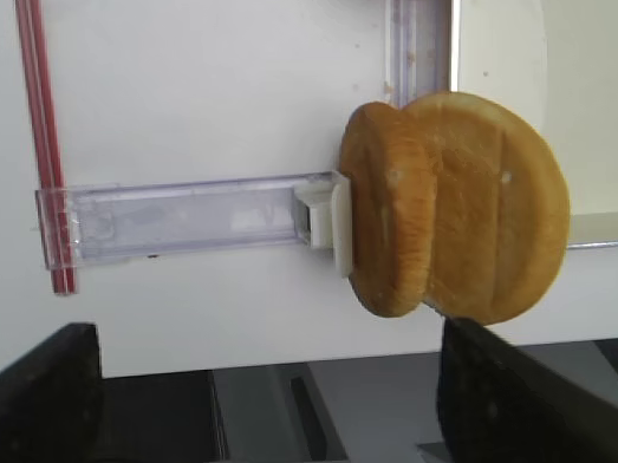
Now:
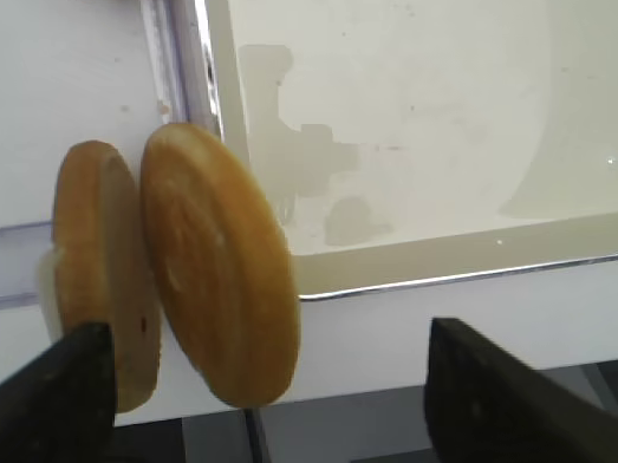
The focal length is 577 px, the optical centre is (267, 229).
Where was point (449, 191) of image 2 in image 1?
[608, 176]
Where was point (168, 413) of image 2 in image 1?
[349, 354]
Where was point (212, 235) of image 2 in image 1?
[494, 176]
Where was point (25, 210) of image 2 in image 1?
[263, 165]
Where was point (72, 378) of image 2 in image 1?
on the gripper
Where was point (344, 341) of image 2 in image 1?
hidden
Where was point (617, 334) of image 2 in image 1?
out of view
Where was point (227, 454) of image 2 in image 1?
[275, 445]
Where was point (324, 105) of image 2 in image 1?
[518, 96]
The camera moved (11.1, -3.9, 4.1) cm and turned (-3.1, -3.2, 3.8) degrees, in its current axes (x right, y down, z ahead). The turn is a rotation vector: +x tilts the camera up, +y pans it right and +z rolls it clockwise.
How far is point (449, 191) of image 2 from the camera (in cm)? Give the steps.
Same point in image 1: (608, 176)
Lens distortion: small
Without the rotation = (608, 176) rotated by (3.1, 3.2, -3.8) degrees = (650, 117)
Shift in x = 650 − 449 = 201 px
Pixels from centre = 650 − 267 = 383 px
Depth = (focal length × move right − pixels from centre × move ahead) ÷ shift = (577 × 11.1 − 383 × 4.1) ÷ 201 = (6404.7 − 1570.3) ÷ 201 = 4834.4 ÷ 201 = 24.1 cm
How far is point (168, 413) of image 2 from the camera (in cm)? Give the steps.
Same point in image 1: (349, 354)
Lens distortion: small
Without the rotation = (349, 354) rotated by (3.1, 3.2, -3.8) degrees = (388, 316)
Shift in x = 388 − 168 = 220 px
Pixels from centre = 388 − 267 = 121 px
Depth = (focal length × move right − pixels from centre × move ahead) ÷ shift = (577 × 11.1 − 121 × 4.1) ÷ 220 = (6404.7 − 496.1) ÷ 220 = 5908.6 ÷ 220 = 26.9 cm
